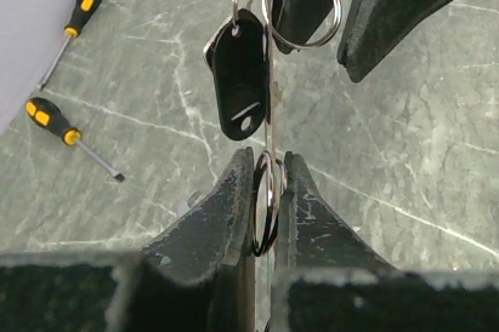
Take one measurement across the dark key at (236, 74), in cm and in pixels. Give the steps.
Actual span ≈ 1.6 cm
Endpoints: (212, 76), (267, 73)
Apparent span = √((267 − 212)² + (76 − 73)²) = 55 px
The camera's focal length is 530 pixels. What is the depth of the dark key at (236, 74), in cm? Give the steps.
Depth = focal length × actual span ÷ apparent span = 530 × 1.6 ÷ 55 = 15.4 cm
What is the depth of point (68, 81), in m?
0.676
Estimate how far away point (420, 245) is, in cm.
38.2
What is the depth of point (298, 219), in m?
0.092
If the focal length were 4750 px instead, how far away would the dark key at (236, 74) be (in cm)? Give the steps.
Depth = focal length × actual span ÷ apparent span = 4750 × 1.6 ÷ 55 = 138.2 cm
